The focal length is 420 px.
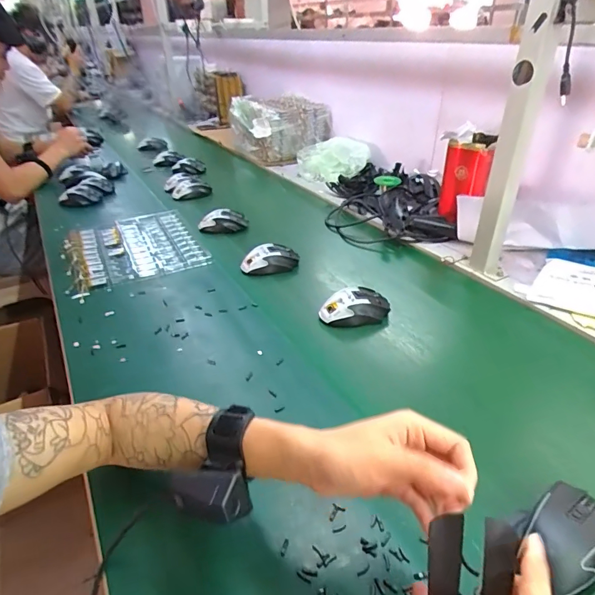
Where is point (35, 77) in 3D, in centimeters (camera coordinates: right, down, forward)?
(-137.4, -115.3, 218.6)

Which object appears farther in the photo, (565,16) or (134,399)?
(565,16)

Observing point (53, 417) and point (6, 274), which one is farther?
point (6, 274)

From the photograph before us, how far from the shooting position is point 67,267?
0.81 meters

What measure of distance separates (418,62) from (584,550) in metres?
1.25

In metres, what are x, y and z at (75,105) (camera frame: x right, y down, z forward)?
(-1.248, -1.079, 2.343)

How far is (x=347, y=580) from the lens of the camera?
357 mm

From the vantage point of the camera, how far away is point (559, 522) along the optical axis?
369 millimetres

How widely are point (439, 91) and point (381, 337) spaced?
94.4 cm

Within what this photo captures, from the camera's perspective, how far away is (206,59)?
7.125 feet

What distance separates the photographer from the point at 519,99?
64.0 cm

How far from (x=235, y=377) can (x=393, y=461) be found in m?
0.32

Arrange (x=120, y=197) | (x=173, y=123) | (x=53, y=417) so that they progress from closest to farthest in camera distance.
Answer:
1. (x=53, y=417)
2. (x=120, y=197)
3. (x=173, y=123)

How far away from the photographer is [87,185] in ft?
3.87

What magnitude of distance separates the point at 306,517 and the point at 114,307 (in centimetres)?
49.8

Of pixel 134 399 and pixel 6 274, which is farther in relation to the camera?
pixel 6 274

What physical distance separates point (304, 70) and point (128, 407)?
1494 millimetres

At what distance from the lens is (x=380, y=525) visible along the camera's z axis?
0.39 meters

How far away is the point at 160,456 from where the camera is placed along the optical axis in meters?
0.38

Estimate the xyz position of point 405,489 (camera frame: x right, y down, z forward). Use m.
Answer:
(0.083, 0.147, 0.320)

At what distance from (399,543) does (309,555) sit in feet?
0.27

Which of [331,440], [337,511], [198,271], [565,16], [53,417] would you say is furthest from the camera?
[198,271]

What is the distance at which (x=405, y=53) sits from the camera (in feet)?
3.99
